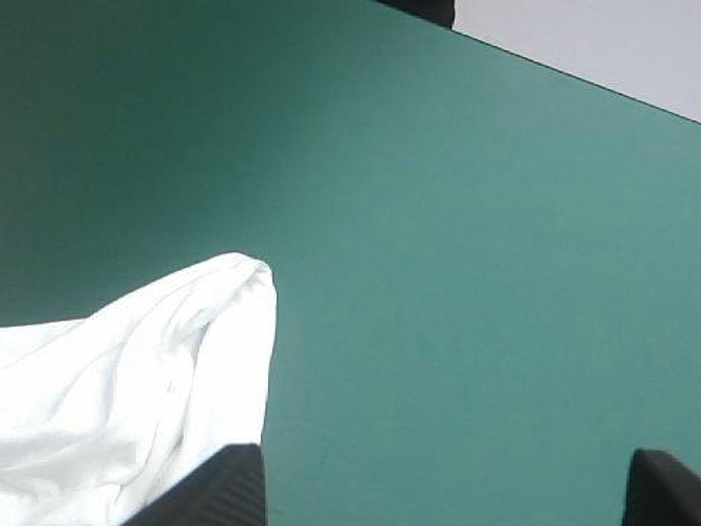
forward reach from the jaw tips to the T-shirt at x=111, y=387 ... 10.3in
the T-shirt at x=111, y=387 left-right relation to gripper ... left
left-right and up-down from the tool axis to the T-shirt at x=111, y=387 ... 7.4in left; 4.4in down
